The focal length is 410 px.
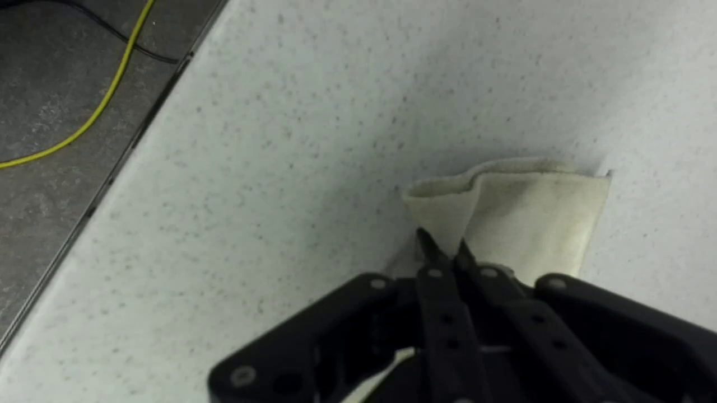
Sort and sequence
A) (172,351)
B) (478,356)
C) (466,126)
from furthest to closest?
(466,126) > (172,351) > (478,356)

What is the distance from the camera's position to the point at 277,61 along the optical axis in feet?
0.526

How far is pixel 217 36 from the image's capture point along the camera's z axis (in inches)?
5.90

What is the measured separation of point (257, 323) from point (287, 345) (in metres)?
0.095

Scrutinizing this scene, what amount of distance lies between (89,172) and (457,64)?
3.159 feet

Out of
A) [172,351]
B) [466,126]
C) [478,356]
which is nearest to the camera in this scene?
[478,356]

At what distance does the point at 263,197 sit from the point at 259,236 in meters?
0.017

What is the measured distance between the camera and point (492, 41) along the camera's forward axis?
196mm

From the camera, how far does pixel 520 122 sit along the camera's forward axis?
0.702 feet

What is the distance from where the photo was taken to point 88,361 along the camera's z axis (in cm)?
15.9

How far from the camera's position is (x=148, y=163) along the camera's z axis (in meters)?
0.152

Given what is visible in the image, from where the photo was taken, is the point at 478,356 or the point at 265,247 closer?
the point at 478,356

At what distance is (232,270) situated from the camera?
0.568ft

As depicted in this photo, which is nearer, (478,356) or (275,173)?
(478,356)

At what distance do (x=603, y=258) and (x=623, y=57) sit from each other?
0.123 meters

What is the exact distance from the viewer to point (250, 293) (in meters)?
0.179

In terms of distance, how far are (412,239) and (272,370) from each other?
0.416 feet

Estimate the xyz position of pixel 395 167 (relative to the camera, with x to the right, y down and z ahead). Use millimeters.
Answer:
(16, -16, 192)

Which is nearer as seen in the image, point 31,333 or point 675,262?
point 31,333

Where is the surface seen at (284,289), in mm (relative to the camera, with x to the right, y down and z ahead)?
(-34, 39, 184)

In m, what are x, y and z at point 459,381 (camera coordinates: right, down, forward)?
(0.018, 0.033, 0.076)

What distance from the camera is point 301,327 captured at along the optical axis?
3.97 inches
